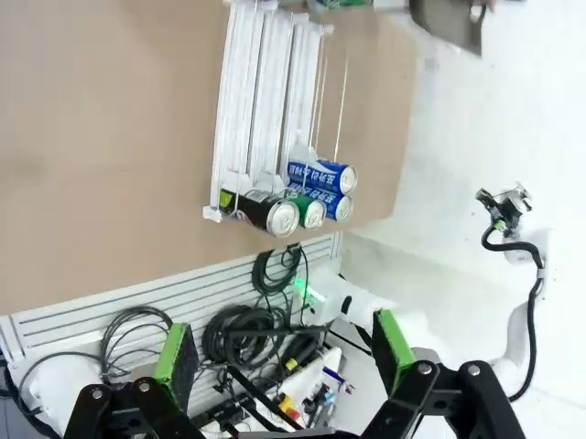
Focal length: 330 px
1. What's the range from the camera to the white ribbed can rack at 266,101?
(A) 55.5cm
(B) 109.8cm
A
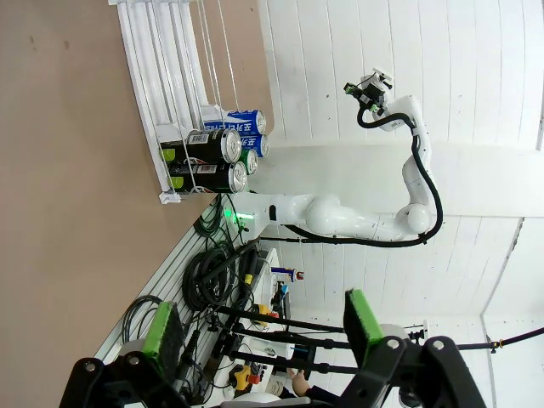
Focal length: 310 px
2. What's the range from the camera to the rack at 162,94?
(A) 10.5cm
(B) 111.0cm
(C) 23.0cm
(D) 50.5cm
D
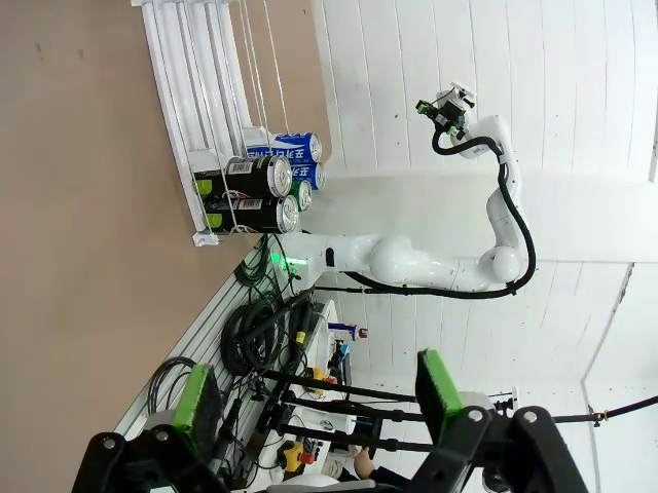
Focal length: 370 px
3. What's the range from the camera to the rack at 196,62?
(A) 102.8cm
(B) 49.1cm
B
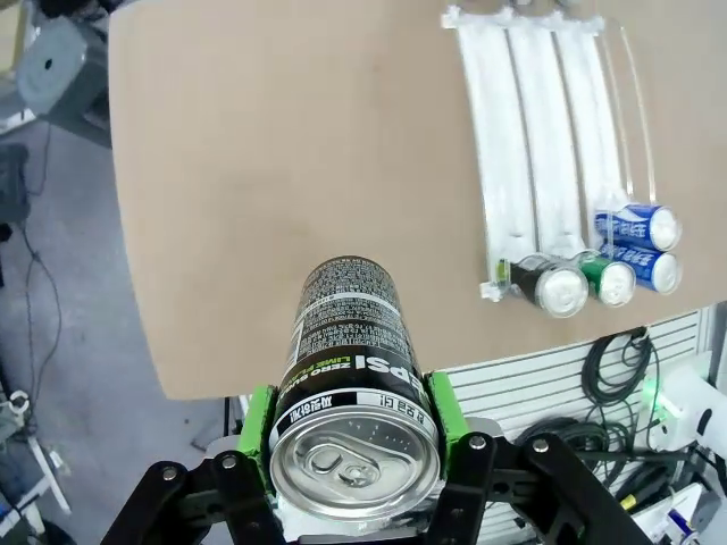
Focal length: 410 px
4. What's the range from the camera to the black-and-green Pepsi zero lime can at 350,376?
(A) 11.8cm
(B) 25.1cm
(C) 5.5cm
A
